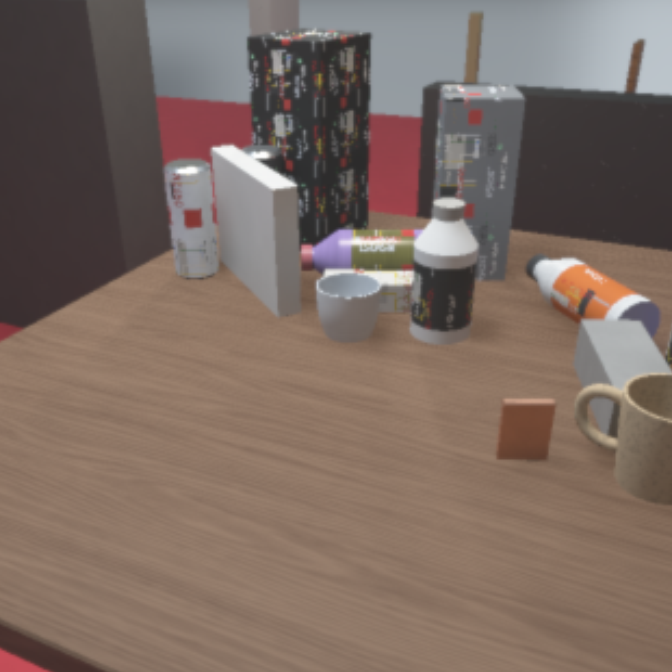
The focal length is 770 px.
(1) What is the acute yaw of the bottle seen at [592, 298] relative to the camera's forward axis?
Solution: 20°
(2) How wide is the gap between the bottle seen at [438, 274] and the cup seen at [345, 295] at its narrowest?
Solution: 0.03 m
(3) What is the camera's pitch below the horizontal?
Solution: 26°
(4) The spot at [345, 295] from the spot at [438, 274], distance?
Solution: 0.12 m
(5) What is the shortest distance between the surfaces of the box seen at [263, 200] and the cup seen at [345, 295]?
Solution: 0.04 m
